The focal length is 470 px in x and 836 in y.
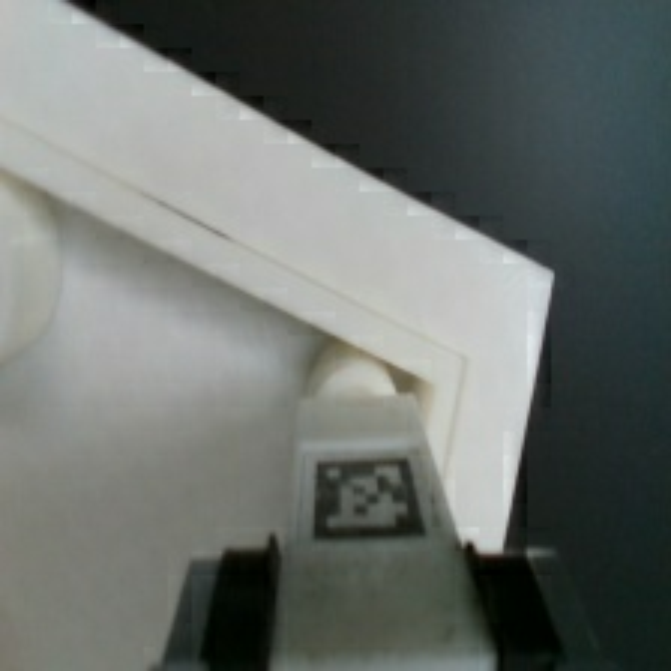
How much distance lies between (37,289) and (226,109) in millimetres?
66

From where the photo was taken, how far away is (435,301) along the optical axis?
13.2 cm

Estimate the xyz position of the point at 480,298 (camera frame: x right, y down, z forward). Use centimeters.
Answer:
(3.9, -0.5, 13.3)

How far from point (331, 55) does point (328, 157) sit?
3.5 cm

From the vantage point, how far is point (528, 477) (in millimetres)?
170

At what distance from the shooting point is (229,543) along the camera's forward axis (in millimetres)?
162

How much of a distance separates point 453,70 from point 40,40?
0.119 meters

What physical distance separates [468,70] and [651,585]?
0.420ft

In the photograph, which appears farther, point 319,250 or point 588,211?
point 588,211

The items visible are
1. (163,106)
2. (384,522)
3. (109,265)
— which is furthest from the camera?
(109,265)

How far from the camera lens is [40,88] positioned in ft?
0.402

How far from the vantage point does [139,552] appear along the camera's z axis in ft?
0.527

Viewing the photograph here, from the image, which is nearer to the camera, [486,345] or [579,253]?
[486,345]

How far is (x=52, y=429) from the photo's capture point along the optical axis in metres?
0.155

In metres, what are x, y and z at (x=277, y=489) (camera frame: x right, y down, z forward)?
(-0.022, 0.031, 0.161)

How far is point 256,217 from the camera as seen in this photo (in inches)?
5.00

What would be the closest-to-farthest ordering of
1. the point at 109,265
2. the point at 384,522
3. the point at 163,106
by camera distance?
the point at 384,522 < the point at 163,106 < the point at 109,265

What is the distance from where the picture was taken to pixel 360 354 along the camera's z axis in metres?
0.136

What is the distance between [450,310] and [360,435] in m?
0.042

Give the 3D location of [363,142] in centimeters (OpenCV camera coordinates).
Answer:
(0.8, -3.5, 15.5)

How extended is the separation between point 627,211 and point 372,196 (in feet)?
0.315

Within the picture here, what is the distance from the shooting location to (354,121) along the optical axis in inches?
6.08

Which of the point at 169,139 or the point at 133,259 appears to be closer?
the point at 169,139
